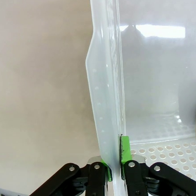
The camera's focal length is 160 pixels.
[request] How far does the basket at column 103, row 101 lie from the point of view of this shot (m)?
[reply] The basket at column 103, row 101 sits about 0.088 m away.
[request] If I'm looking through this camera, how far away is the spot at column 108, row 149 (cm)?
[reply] 9.9 cm.
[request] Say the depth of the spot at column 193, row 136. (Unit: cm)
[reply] Its depth is about 19.5 cm.
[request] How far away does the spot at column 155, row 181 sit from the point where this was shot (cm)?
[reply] Roughly 8.2 cm from the viewpoint.
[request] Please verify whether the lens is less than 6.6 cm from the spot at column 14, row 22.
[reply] no
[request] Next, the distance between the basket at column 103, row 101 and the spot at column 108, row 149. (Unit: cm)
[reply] Looks like 3.4 cm.
